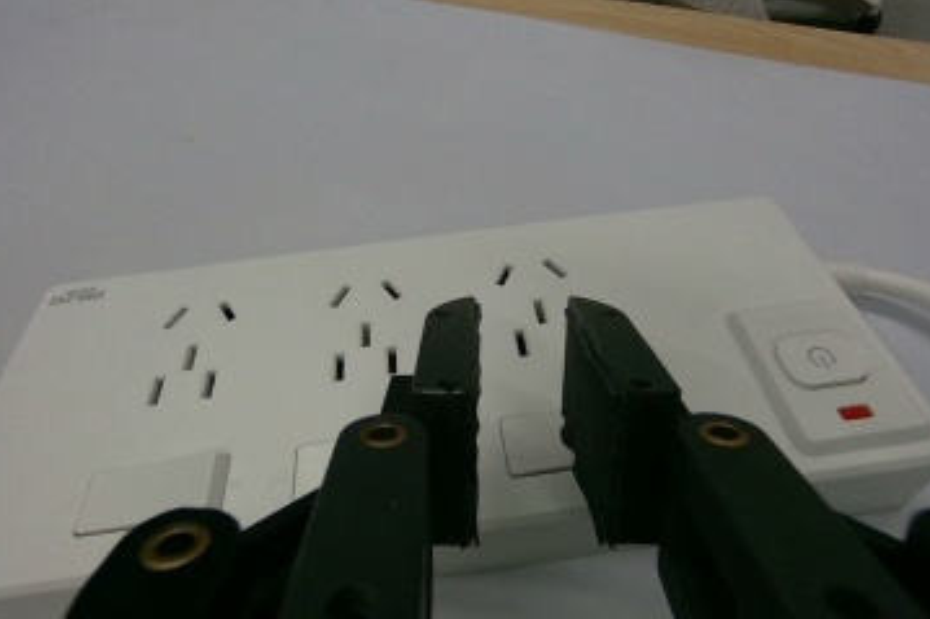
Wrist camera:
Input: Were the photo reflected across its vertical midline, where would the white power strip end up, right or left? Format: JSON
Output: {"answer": "right"}
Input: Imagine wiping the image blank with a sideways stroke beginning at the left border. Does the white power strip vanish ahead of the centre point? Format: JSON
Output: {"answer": "yes"}
